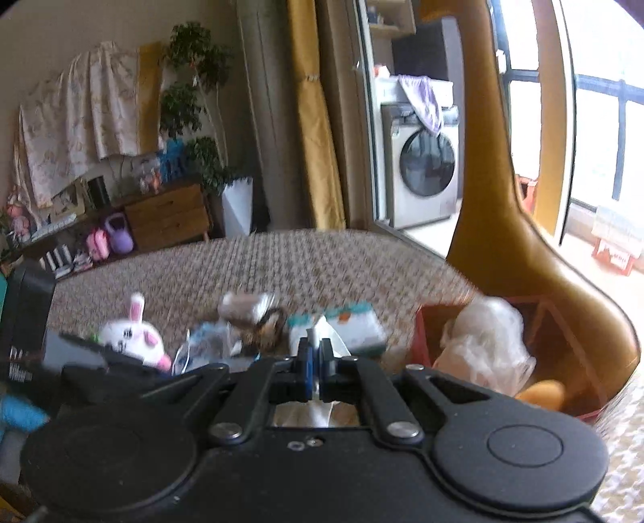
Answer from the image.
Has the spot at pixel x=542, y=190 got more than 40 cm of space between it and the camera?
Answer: yep
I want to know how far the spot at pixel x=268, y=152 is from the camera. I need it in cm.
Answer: approximately 169.2 cm
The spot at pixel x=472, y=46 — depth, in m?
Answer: approximately 0.484 m
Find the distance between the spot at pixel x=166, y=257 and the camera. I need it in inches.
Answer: approximately 27.3 in
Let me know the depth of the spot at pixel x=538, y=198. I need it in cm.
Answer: approximately 68.1 cm
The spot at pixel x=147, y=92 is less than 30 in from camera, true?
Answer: nope
